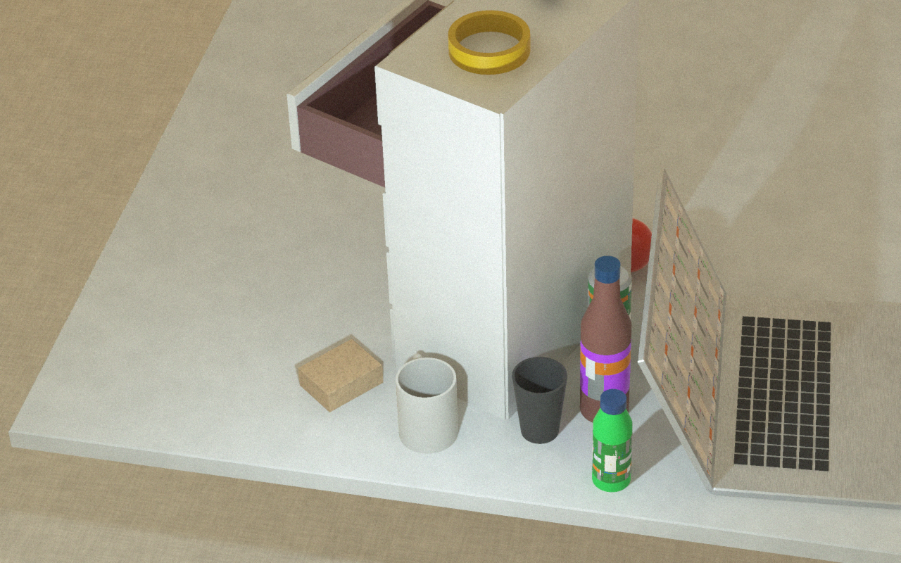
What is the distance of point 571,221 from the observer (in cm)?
266.5

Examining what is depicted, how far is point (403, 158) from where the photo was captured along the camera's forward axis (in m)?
2.555

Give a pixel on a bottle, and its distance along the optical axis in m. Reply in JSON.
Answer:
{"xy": [612, 443], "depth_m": 2.570}

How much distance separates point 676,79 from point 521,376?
744mm

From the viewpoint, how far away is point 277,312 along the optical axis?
288.2 centimetres

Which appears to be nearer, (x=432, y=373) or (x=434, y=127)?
(x=434, y=127)

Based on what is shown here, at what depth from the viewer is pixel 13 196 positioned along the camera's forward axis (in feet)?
13.401

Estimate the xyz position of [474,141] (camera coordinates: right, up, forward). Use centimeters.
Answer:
(2.7, 15.5, 246.6)

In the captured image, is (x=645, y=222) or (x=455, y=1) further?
(x=645, y=222)

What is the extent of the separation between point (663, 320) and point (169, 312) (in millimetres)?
681

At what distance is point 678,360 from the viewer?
8.542 ft

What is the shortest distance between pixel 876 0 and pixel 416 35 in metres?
1.089

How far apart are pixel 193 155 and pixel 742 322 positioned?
2.721ft

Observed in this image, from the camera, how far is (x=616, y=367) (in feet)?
8.693

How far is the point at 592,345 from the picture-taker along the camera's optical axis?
2631 millimetres

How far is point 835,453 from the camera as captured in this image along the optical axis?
2.644 m

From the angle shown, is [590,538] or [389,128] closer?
[389,128]

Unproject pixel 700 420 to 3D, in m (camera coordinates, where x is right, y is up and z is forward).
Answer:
(0.295, -0.164, 2.627)
